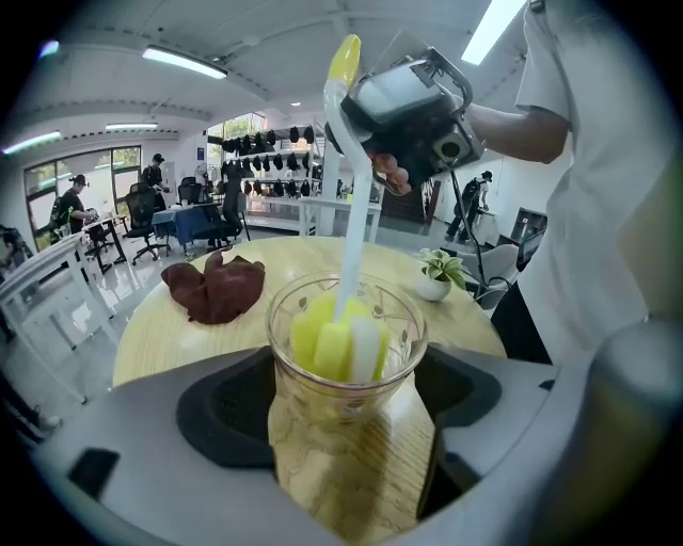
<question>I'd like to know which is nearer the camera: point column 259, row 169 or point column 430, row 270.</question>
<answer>point column 430, row 270</answer>
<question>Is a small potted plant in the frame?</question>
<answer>yes</answer>
